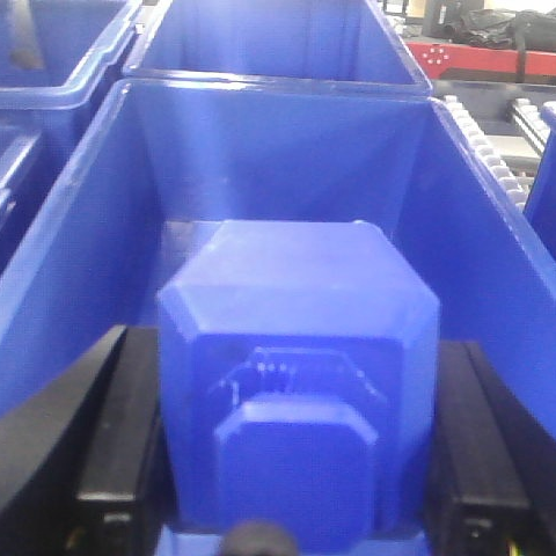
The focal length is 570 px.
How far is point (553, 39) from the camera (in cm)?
207.9
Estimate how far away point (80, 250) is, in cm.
43.0
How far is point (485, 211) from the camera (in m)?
0.464
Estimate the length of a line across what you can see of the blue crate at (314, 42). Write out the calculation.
Actual span ~ 33.0 cm
Endpoints: (146, 31), (406, 48)
Span in pixels = sqrt((406 - 146)**2 + (48 - 31)**2) = 261 px
